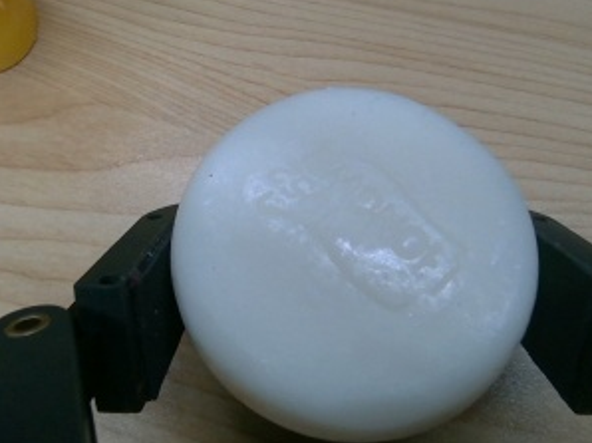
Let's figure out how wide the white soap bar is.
0.059 metres
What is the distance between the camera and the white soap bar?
0.067 metres
